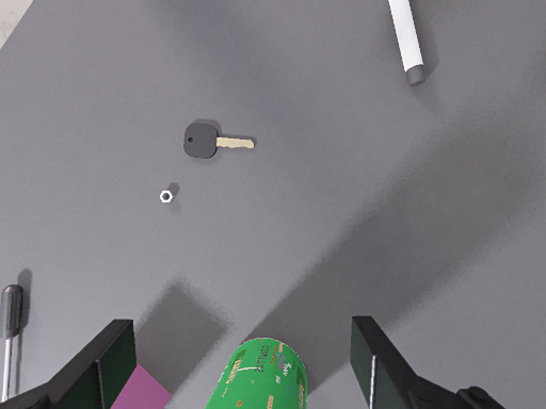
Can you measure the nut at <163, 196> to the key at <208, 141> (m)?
0.060 meters
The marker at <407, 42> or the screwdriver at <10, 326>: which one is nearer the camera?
The marker
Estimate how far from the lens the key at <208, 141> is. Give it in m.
0.233 meters
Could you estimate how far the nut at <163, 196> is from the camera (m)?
0.239 meters
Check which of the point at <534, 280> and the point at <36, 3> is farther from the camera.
The point at <36, 3>
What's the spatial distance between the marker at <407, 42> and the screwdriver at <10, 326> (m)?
0.400 meters
